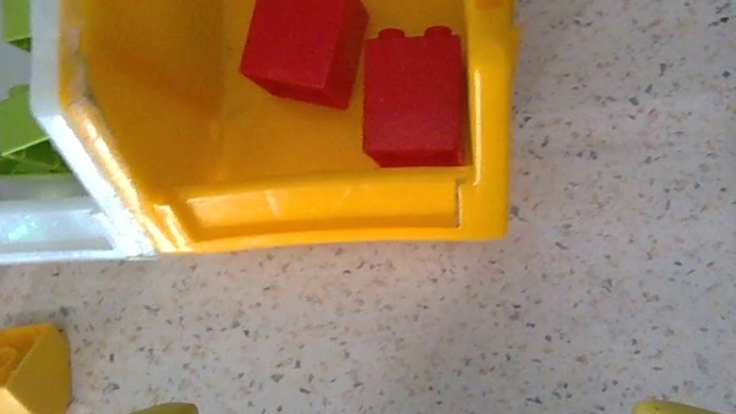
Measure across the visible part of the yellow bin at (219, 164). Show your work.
Real span ≈ 12.2 cm
Edges: (58, 60), (514, 60)
Apparent span = 514 − 58 = 456 px
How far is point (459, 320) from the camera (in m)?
0.209
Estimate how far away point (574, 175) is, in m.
0.207
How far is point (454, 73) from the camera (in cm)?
18.1
